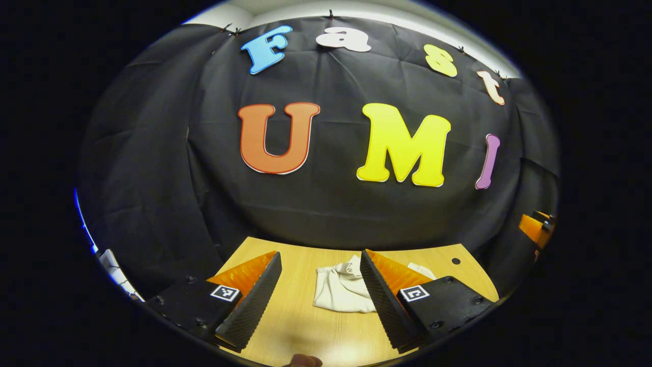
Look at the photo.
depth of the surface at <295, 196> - 14.1 in.
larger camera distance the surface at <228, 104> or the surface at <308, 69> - The surface at <228, 104>.
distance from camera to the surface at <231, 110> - 11.8 in.
